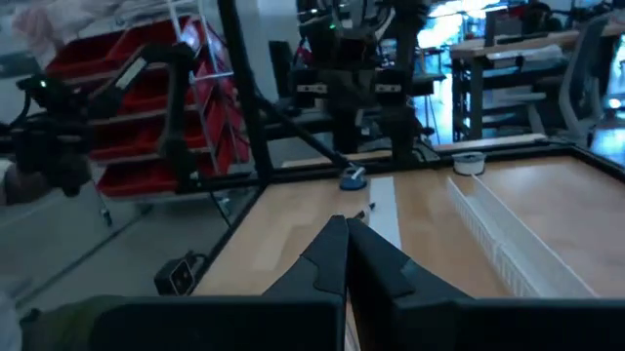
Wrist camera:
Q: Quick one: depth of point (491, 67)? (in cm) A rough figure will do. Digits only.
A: 248
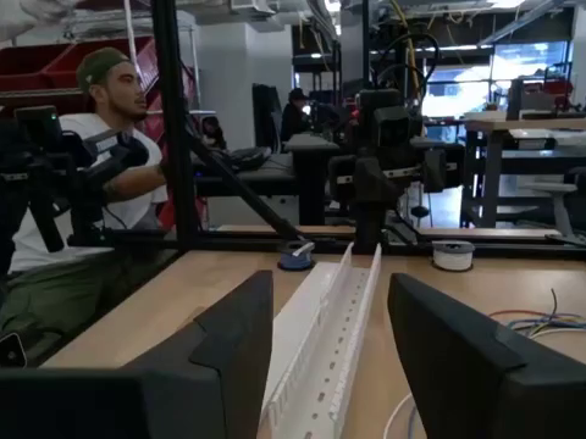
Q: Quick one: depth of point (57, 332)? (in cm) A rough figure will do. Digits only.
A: 50
